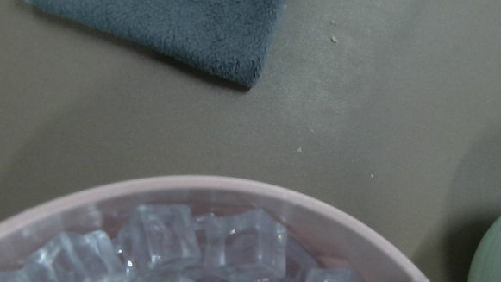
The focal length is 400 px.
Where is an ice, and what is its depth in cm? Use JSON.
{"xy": [246, 243], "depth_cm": 16.4}
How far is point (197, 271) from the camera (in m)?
0.157
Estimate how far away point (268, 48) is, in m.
0.224
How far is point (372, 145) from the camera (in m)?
0.235
